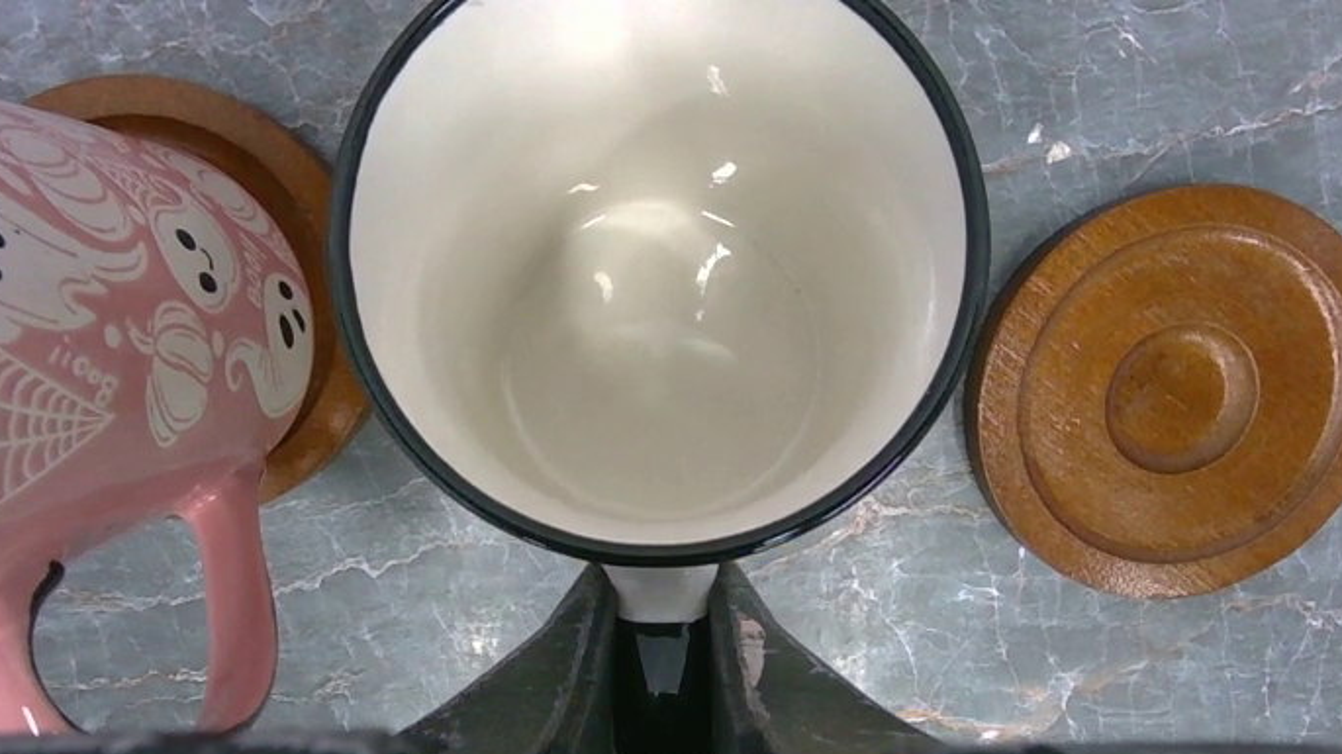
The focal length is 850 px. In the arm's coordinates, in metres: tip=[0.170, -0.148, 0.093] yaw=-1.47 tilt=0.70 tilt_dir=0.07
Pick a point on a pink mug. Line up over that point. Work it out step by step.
Pink mug: pixel (75, 351)
Spot straight below the gripper: (662, 578)
Gap right in the image ≈ -0.084 m
Gap up in the image ≈ 0.042 m
Image right, in the arm's axes = (cos(yaw), sin(yaw)) = (cos(-1.47), sin(-1.47)) = (0.101, -0.995)
Image up, in the arm's axes = (-sin(yaw), cos(yaw)) = (0.995, 0.101)
Move = gap right * image right + gap up * image up = -0.084 * (0.101, -0.995) + 0.042 * (0.995, 0.101) = (0.033, 0.088) m
Target = tip + move = (0.170, -0.148) + (0.033, 0.088) = (0.203, -0.060) m
Length of the move = sqrt(0.033^2 + 0.088^2) = 0.094 m
Lined up to begin with (within 0.02 m)? 0.094 >= 0.02, so no
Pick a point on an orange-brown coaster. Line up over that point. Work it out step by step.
Orange-brown coaster: pixel (1176, 396)
Spot straight below the gripper: (662, 578)
Gap right in the image ≈ 0.138 m
Gap up in the image ≈ 0.024 m
Image right, in the arm's axes = (cos(yaw), sin(yaw)) = (cos(-1.47), sin(-1.47)) = (0.101, -0.995)
Image up, in the arm's axes = (-sin(yaw), cos(yaw)) = (0.995, 0.101)
Move = gap right * image right + gap up * image up = 0.138 * (0.101, -0.995) + 0.024 * (0.995, 0.101) = (0.038, -0.135) m
Target = tip + move = (0.170, -0.148) + (0.038, -0.135) = (0.208, -0.283) m
Length of the move = sqrt(0.038^2 + (-0.135)^2) = 0.140 m
Lined up to begin with (within 0.02 m)? 0.140 >= 0.02, so no
